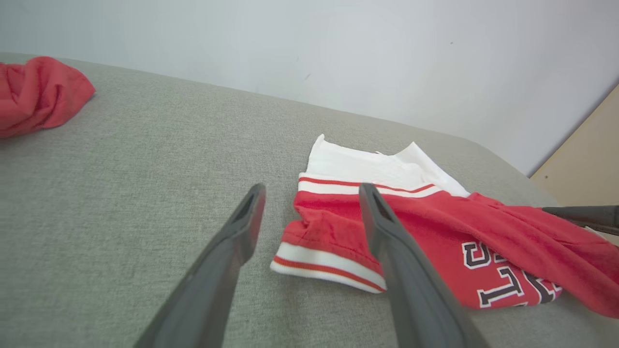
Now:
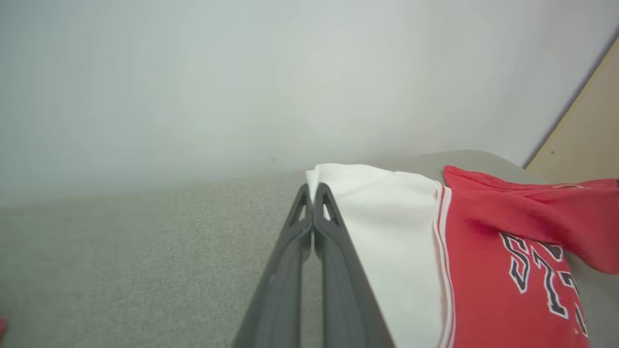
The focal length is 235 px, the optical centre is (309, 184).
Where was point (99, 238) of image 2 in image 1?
[164, 83]
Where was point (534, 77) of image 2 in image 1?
[547, 88]
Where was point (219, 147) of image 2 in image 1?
[251, 82]
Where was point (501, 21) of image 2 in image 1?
[518, 25]
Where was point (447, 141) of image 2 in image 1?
[452, 131]
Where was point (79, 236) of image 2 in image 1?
[151, 79]
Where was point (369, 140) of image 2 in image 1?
[379, 110]
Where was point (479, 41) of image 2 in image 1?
[495, 39]
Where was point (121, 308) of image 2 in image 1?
[176, 109]
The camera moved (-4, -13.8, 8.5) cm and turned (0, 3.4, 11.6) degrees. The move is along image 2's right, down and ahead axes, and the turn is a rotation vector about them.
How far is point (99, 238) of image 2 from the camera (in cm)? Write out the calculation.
Same point in image 1: (164, 83)
Lens distortion: too large to triangulate
Depth by eye: about 20.3 cm
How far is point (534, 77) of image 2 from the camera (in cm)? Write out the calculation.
Same point in image 1: (547, 88)
Lens distortion: too large to triangulate
Depth by eye: about 73.0 cm
